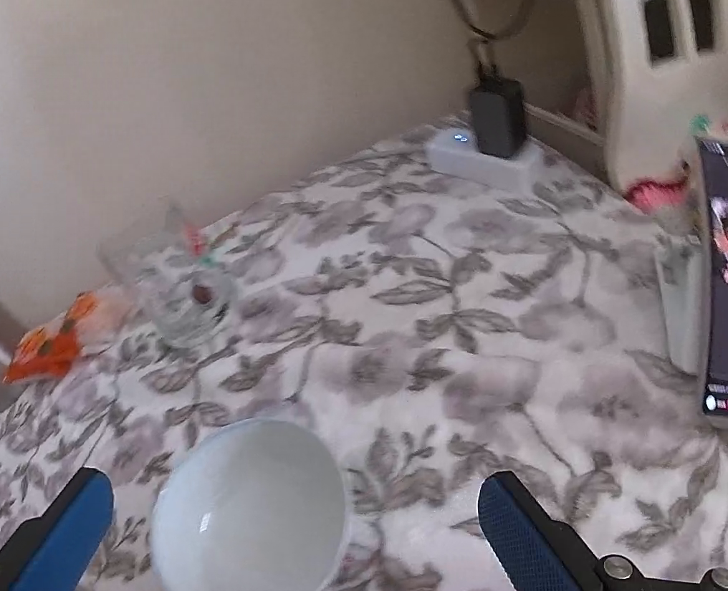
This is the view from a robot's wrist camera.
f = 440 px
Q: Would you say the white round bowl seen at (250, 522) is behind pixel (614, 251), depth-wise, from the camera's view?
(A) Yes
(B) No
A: B
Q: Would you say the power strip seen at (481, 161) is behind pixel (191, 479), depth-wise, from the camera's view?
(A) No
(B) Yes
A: B
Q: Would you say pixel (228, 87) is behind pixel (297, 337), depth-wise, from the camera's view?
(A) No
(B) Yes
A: B
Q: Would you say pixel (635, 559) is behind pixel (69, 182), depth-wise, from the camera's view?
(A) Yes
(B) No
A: B
